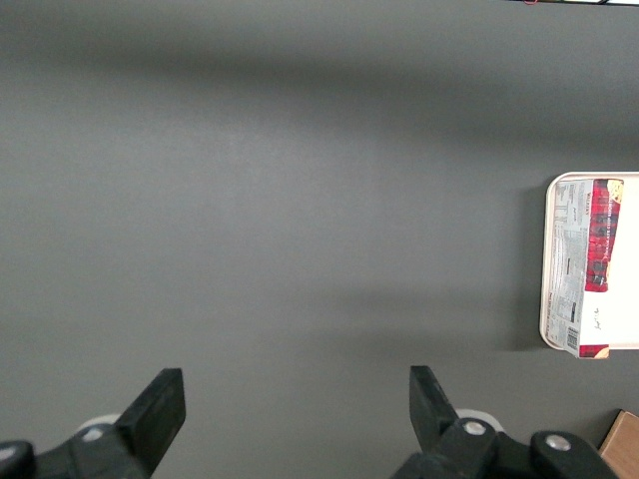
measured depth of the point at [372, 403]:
603 millimeters
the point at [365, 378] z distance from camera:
598 millimeters
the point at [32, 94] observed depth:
539 millimeters
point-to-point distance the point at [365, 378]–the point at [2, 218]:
544 millimeters
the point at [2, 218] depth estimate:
492 millimeters
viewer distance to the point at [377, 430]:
610 millimeters
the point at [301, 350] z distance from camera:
589 millimeters
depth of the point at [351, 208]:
568 millimeters
